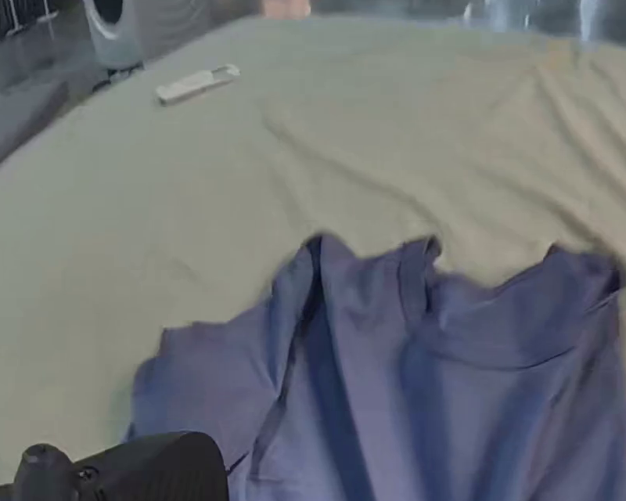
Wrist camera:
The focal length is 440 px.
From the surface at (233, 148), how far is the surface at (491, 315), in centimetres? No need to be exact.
40 cm.
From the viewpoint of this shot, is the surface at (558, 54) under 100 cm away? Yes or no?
Yes.
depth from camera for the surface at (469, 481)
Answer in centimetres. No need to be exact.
22 cm.
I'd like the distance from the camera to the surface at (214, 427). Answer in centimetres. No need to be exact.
27 cm.
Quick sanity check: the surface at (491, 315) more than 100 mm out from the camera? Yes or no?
Yes.
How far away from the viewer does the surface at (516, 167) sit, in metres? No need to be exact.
0.44 m.
